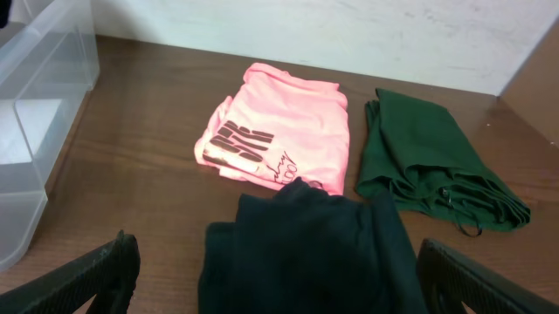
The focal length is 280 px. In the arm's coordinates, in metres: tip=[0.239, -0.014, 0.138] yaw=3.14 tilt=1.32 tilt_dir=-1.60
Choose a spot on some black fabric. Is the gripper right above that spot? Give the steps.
Black fabric: pixel (311, 255)
Where the gripper would land: below the picture
Gap right in the picture ≈ 0.044 m
Gap up in the picture ≈ 0.083 m
Picture right, in the arm's axes = (cos(yaw), sin(yaw)) = (cos(3.14), sin(3.14)) = (-1.000, 0.002)
Picture up, in the arm's axes = (-sin(yaw), cos(yaw)) = (-0.002, -1.000)
Move = gap right × picture right + gap up × picture up = 0.044 × (-1.000, 0.002) + 0.083 × (-0.002, -1.000) = (-0.044, -0.083) m
Goal = tip + move = (0.239, -0.014) + (-0.044, -0.083) = (0.195, -0.097) m
Length of the move = √((-0.044)² + (-0.083)²) = 0.094 m
Lined up (within 0.02 m)? 0.094 ≥ 0.02, so no
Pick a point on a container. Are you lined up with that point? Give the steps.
Container: pixel (49, 61)
Where the gripper would land: below the picture
Gap right in the picture ≈ -0.222 m
Gap up in the picture ≈ 0.219 m
Picture right, in the arm's axes = (cos(yaw), sin(yaw)) = (cos(3.14), sin(3.14)) = (-1.000, 0.002)
Picture up, in the arm's axes = (-sin(yaw), cos(yaw)) = (-0.002, -1.000)
Move = gap right × picture right + gap up × picture up = -0.222 × (-1.000, 0.002) + 0.219 × (-0.002, -1.000) = (0.222, -0.219) m
Goal = tip + move = (0.239, -0.014) + (0.222, -0.219) = (0.461, -0.233) m
Length of the move = √(0.222² + (-0.219)²) = 0.312 m
Lined up (within 0.02 m)? 0.312 ≥ 0.02, so no
